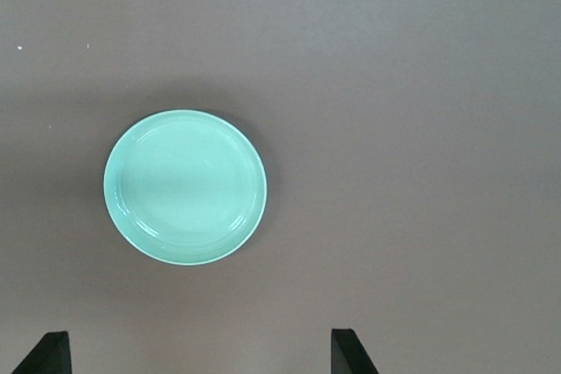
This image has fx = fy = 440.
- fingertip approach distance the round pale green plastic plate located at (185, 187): 40 cm
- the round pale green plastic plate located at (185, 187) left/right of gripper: left
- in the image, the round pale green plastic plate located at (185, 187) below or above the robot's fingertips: above
